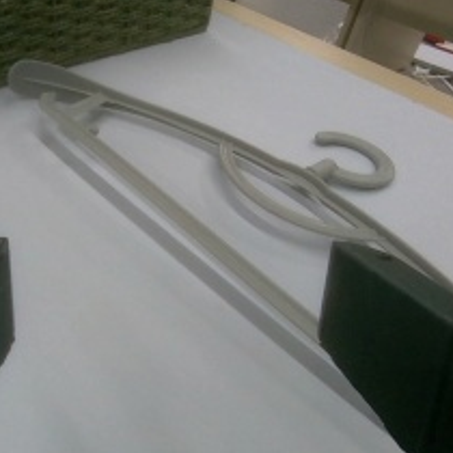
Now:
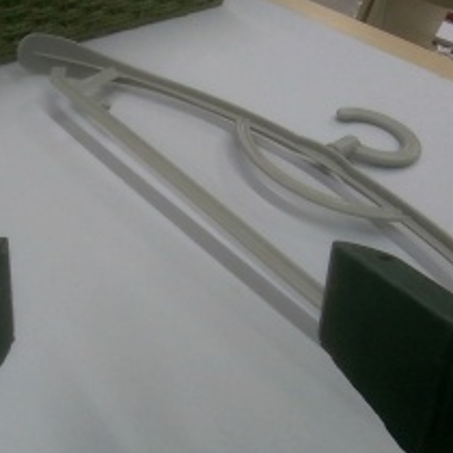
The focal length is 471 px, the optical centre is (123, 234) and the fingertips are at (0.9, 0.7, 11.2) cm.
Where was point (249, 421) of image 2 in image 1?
[234, 434]
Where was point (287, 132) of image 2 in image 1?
[268, 156]
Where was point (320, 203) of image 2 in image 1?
[299, 225]
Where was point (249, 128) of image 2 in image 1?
[231, 151]
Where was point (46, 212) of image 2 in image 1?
[36, 233]
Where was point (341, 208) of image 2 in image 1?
[320, 229]
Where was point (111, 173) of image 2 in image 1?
[98, 196]
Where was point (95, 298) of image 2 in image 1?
[85, 315]
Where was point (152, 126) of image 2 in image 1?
[138, 150]
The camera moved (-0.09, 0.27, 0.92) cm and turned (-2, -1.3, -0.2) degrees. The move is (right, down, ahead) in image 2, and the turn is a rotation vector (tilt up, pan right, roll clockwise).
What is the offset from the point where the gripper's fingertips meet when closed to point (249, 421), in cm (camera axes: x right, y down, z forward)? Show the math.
Match in image 1: (234, 434)
Lens distortion: small
With the camera's turn undone = (234, 434) rotated by (2, 1.3, 0.2) degrees = (243, 416)
Disparity in x = 243 − 249 = -6 px, too small to triangulate
Depth by eye ≈ 18.3 cm
Right of the camera = (x − centre x) × depth / focal length = (249 − 123) × 18.3 / 471 = 4.9 cm
Down from the camera = (y − centre y) × depth / focal length = (421 − 234) × 18.3 / 471 = 7.3 cm
Offset = (right, down, depth) − fingertips = (4.9, 7.3, 18.3) − (0.9, 0.7, 11.2) = (4.0, 6.6, 7.1) cm
If I closed now, would that point be between the fingertips? no
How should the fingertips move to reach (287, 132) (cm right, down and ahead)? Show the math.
Match in image 1: (268, 156)
Lens distortion: small
With the camera's turn undone = (268, 156) rotated by (2, 1.3, 0.2) degrees = (281, 139)
Disparity in y = 139 − 132 = 7 px, too small to triangulate
Depth by eye ≈ 29.8 cm
Right of the camera = (x − centre x) × depth / focal length = (287 − 123) × 29.8 / 471 = 10.4 cm
Down from the camera = (y − centre y) × depth / focal length = (132 − 234) × 29.8 / 471 = -6.5 cm
Offset = (right, down, depth) − fingertips = (10.4, -6.5, 29.8) − (0.9, 0.7, 11.2) = (9.5, -7.2, 18.6) cm
If I closed now, would that point be between the fingertips? no
